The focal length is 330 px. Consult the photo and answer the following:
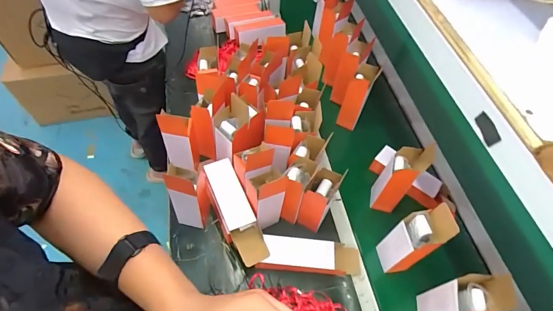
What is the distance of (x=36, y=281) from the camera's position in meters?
0.26

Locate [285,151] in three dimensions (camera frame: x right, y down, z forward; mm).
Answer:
(21, -10, 739)

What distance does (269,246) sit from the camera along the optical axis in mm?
736

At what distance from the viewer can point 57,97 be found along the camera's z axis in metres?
1.66

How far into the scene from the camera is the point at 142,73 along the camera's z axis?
1065 mm

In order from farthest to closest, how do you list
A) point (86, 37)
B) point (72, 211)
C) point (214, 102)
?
point (86, 37) → point (214, 102) → point (72, 211)

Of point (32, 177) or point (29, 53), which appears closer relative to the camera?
point (32, 177)

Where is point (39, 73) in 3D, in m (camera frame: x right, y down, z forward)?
(-1.134, -0.392, 1.567)

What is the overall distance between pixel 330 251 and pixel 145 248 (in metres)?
0.46

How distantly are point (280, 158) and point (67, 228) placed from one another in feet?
1.47

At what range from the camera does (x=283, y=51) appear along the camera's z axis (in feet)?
2.91

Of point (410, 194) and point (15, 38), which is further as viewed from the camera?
point (15, 38)

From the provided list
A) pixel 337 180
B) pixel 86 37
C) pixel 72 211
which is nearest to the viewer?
pixel 72 211

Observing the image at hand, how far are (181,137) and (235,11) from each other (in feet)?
2.20

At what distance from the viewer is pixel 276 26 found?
1.13 metres

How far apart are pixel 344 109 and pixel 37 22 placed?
1.33 metres

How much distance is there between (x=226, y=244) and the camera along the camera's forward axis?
2.551ft

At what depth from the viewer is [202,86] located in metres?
0.81

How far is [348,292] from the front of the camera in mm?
741

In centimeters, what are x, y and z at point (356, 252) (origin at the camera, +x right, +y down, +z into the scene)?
(19.1, 23.0, 78.0)

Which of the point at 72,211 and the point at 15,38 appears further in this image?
the point at 15,38

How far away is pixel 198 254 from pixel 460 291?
21.78 inches

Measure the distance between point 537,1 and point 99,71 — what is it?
108.0 cm
